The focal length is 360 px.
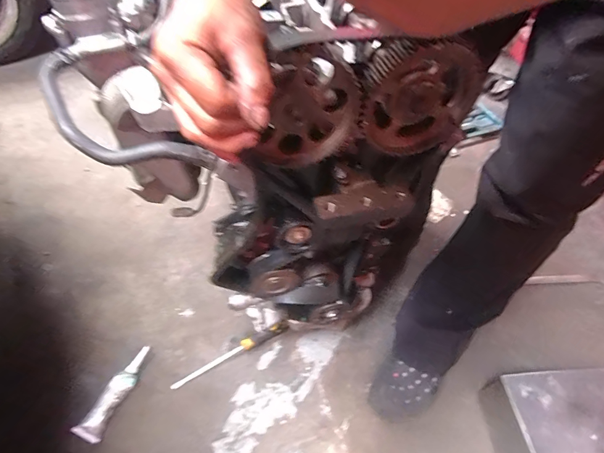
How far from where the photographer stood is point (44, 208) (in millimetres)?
978

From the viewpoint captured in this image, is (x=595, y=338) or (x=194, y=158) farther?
(x=595, y=338)

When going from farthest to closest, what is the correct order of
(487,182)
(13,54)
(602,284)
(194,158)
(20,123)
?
(13,54) → (20,123) → (602,284) → (487,182) → (194,158)

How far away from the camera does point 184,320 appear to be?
2.632 feet

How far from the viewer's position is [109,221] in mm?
960

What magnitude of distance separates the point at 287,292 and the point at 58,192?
0.83 meters

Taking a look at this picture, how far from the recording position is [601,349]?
77.0cm

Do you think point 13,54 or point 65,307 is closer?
point 65,307

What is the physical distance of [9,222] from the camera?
37.15 inches

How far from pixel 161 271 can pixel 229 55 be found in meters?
0.72

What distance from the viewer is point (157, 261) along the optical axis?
88.3cm

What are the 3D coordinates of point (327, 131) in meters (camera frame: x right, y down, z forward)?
(0.026, -0.094, 0.360)

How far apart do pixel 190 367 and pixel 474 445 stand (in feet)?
1.84

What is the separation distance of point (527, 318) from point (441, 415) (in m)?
0.32

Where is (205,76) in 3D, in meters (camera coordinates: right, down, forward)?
(-0.064, -0.100, 0.245)

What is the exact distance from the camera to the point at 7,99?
1242mm

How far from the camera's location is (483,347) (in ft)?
2.59

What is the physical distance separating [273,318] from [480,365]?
1.560 feet

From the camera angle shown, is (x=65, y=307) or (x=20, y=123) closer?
(x=65, y=307)

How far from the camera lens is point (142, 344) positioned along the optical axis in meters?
0.77

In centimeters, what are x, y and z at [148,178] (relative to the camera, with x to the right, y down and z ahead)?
(-21.3, -6.7, 51.0)

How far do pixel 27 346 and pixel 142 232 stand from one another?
12.98 inches

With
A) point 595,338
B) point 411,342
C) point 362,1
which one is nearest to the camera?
point 362,1
